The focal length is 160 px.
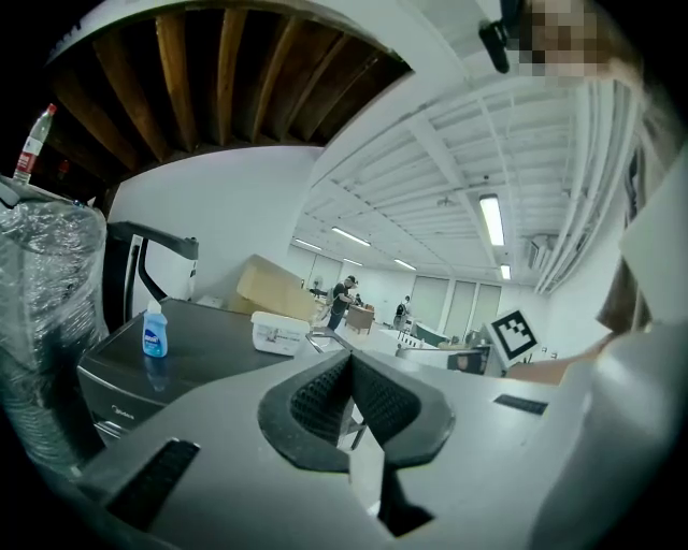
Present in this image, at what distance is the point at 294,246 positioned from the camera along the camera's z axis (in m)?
5.555

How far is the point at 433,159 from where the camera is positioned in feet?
3.947

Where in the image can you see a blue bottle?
(154, 335)

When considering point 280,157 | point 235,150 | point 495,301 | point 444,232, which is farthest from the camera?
point 495,301

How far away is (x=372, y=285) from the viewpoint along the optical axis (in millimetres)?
5828

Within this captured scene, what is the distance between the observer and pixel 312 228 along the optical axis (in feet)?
15.469

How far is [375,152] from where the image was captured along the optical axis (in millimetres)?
1606

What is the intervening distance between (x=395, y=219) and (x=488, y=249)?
191.9 cm

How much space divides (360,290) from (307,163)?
4.847 m

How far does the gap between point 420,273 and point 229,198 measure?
5.449m

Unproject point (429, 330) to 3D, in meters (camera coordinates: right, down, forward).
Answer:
(2.610, 1.834, 4.643)

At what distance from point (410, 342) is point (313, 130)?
142.57 inches

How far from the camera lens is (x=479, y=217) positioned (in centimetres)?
184.2

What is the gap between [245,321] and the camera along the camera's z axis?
0.558 m

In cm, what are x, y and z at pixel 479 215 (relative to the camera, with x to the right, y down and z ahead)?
(186.2, -80.3, 182.3)

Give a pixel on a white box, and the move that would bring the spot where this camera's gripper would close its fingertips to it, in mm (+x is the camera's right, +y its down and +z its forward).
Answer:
[278,333], offset (-194, 115, 300)

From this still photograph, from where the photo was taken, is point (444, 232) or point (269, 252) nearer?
point (269, 252)

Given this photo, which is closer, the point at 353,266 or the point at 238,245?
the point at 238,245

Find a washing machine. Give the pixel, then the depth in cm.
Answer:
(210, 347), 31.6 cm

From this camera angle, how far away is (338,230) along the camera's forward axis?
12.287 ft
